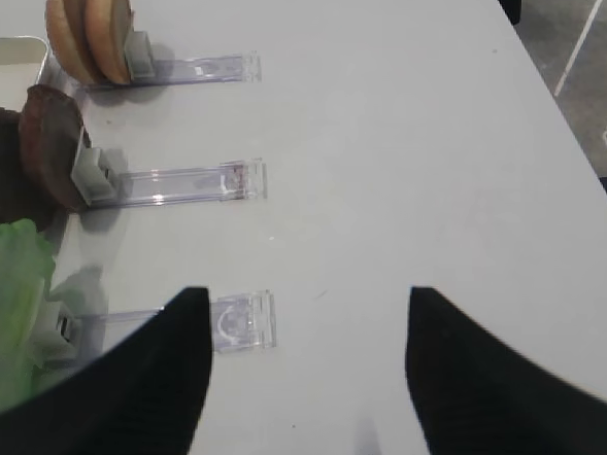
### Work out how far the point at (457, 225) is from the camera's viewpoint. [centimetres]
36.3 centimetres

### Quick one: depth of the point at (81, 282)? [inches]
12.8 inches

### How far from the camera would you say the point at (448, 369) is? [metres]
0.094 metres

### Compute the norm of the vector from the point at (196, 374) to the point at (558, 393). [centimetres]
6.8 centimetres

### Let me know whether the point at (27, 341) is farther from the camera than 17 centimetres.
yep

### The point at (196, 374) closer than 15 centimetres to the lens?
yep

